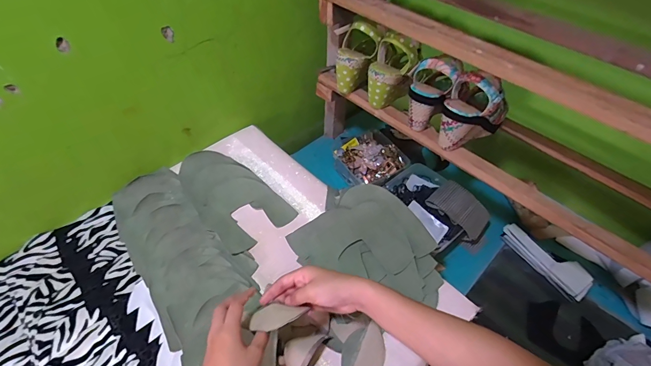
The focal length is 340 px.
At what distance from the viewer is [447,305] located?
1.914 feet

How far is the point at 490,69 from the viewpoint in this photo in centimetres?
50.8

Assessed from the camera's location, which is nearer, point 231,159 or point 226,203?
point 226,203

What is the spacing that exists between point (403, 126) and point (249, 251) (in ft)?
1.289

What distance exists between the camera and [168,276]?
0.563 m

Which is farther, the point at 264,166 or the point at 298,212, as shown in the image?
the point at 264,166

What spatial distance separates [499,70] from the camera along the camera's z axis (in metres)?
0.498

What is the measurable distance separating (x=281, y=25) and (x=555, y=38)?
1.724 feet

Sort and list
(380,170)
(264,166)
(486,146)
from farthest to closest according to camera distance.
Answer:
(486,146)
(380,170)
(264,166)

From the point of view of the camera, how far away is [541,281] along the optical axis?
2.490 ft

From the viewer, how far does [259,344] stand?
0.396m

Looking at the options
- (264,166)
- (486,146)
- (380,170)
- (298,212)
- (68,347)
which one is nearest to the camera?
(68,347)

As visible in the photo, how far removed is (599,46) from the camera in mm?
525

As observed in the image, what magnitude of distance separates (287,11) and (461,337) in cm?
69.1

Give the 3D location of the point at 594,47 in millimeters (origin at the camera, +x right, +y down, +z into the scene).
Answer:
(422, -212, 533)

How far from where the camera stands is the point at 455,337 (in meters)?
0.365

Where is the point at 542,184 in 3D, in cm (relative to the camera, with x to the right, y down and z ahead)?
(57.6, 0.4, 90.3)

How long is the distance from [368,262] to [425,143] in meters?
0.270

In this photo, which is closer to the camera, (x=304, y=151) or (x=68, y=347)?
(x=68, y=347)

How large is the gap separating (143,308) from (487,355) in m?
0.494

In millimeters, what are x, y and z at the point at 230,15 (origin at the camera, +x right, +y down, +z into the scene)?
(-184, -324, 660)

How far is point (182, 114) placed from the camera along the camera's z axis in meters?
0.697

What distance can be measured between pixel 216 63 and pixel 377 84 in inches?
12.89
